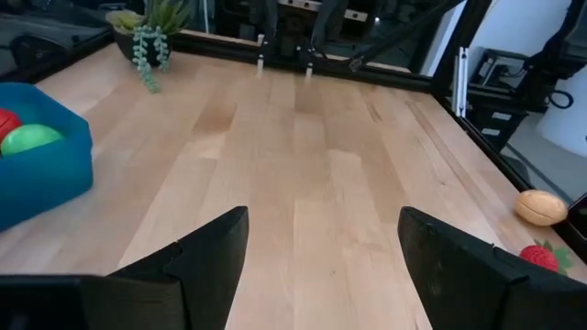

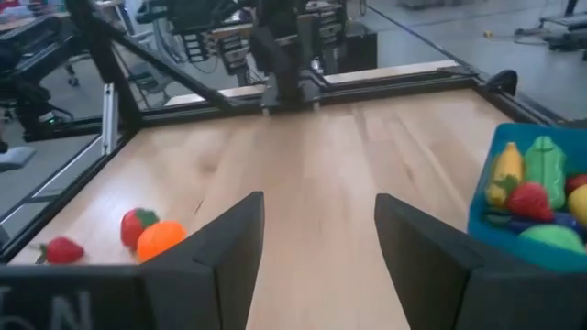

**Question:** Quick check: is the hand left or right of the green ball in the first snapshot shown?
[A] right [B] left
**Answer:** [A] right

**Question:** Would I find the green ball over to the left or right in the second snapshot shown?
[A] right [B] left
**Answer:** [A] right

